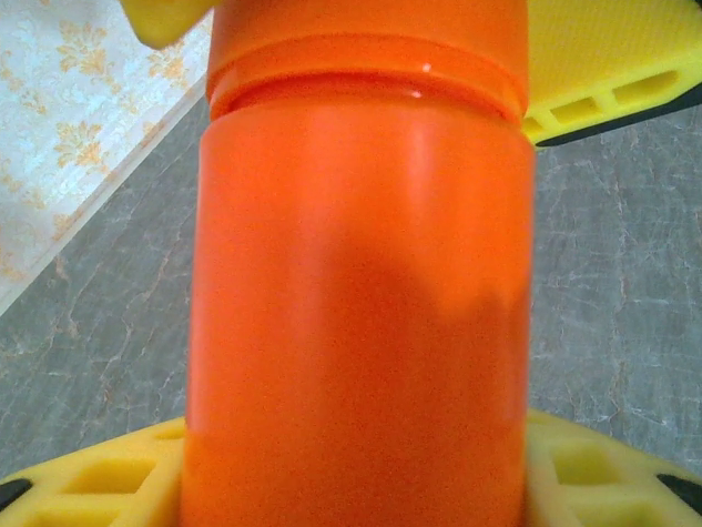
| measured depth of the surface at x=690, y=241 | 0.30 metres. |
| proximity winner the surface at x=638, y=381 vs the surface at x=516, y=117 | The surface at x=516, y=117. |
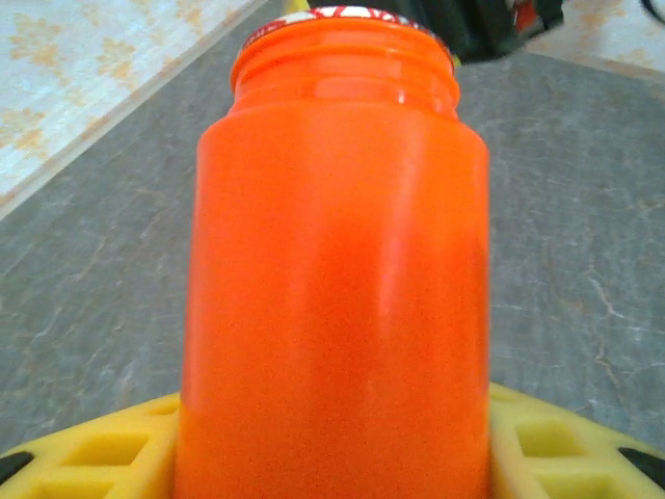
| measured depth of the surface at x=85, y=305 | 0.37 metres. |
| proximity winner the surface at x=613, y=376 vs the surface at x=115, y=299 | The surface at x=613, y=376. |
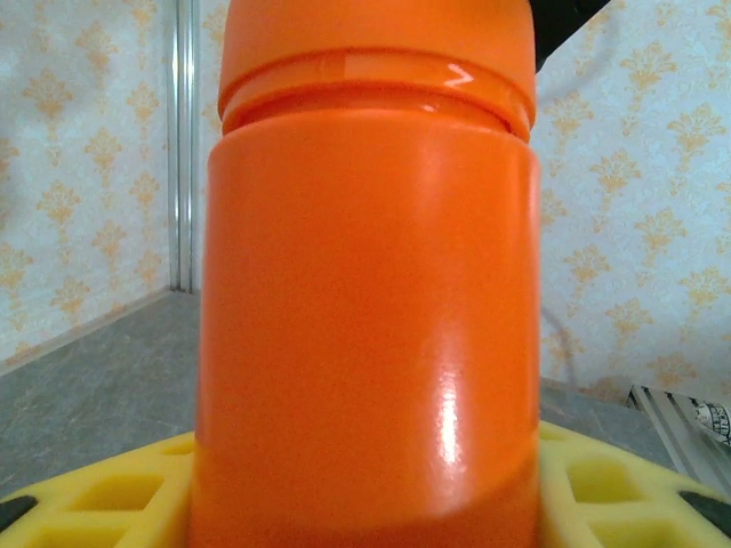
| measured depth of the surface at x=39, y=356 | 0.53 metres. |
